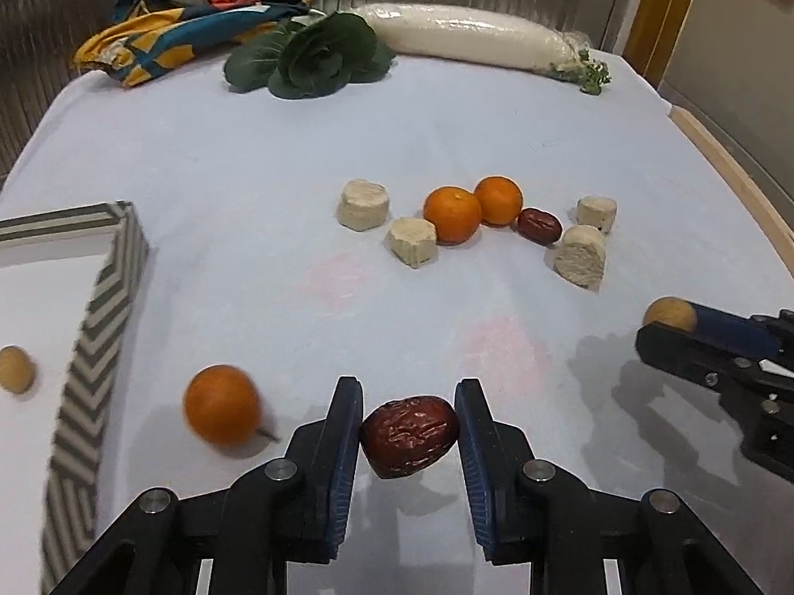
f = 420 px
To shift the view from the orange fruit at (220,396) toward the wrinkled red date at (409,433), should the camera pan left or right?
Right.

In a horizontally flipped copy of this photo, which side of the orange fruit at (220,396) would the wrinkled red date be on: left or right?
Left.

